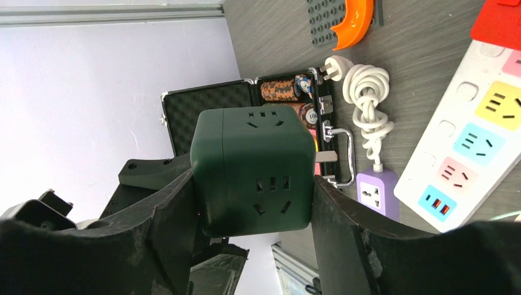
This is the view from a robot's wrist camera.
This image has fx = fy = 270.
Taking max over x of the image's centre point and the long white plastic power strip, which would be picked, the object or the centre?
the object
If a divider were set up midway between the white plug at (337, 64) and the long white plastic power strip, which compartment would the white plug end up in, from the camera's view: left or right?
left
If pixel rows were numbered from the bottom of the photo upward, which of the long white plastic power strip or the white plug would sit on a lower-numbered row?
the long white plastic power strip
